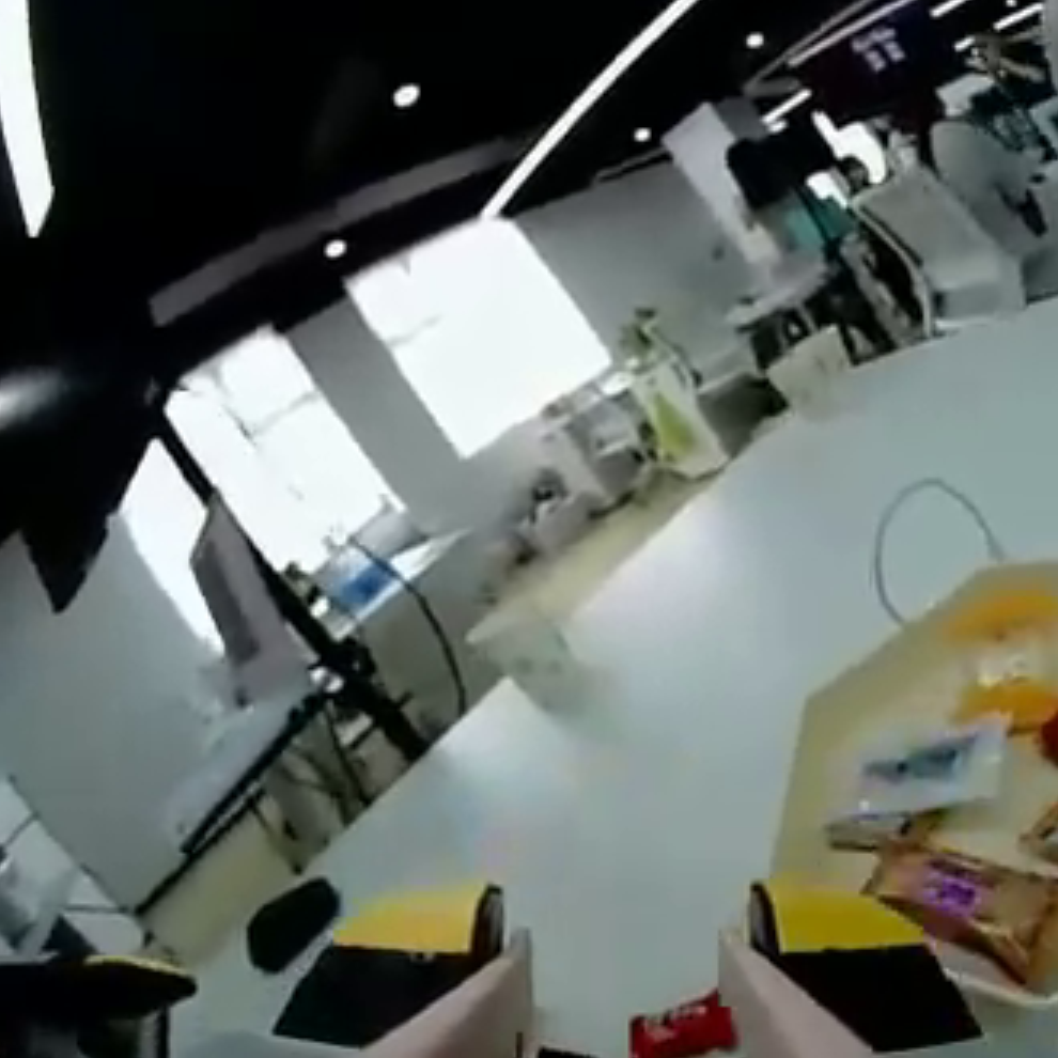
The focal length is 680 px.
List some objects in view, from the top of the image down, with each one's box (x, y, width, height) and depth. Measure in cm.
- white office chair: [853, 167, 173, 170]; 159.8 cm
- computer monitor: [189, 500, 122, 205]; 70.4 cm

